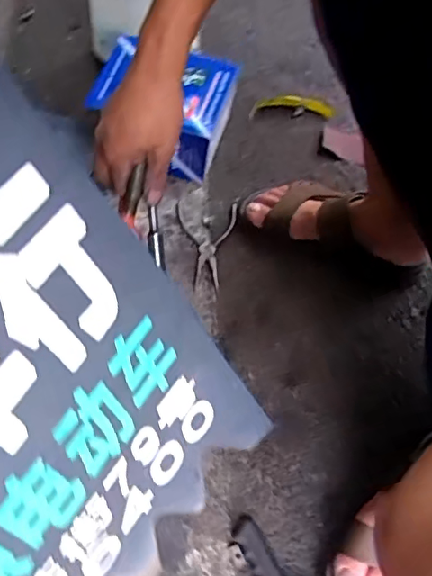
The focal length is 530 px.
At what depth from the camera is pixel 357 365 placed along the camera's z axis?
689mm

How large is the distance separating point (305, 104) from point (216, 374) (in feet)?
2.443

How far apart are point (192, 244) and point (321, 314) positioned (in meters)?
0.202

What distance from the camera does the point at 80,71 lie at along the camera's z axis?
3.041 feet

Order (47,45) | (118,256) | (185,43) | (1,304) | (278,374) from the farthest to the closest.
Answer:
(47,45)
(278,374)
(185,43)
(118,256)
(1,304)

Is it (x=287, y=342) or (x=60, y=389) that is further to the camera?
(x=287, y=342)

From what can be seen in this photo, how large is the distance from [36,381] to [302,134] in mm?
778

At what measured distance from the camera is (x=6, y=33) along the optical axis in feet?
2.920

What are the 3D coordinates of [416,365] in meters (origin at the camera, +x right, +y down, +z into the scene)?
(0.249, 0.099, 0.687)

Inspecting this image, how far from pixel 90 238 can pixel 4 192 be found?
37mm

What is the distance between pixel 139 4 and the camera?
2.697 ft

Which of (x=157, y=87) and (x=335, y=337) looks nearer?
(x=157, y=87)

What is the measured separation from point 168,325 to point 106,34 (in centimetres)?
74.3

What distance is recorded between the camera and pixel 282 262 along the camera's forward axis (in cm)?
74.6

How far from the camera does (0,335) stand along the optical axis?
0.176m

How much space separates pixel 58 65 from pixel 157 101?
1.784ft

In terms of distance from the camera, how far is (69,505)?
205 mm

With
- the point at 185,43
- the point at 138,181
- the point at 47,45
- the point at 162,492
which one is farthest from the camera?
the point at 47,45

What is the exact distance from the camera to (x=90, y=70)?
932mm

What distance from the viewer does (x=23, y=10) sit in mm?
947

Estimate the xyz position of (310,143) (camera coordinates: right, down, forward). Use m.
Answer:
(0.144, -0.223, 0.875)

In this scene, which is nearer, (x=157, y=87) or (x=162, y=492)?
(x=162, y=492)

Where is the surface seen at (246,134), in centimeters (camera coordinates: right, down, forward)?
(4.5, -23.8, 86.7)
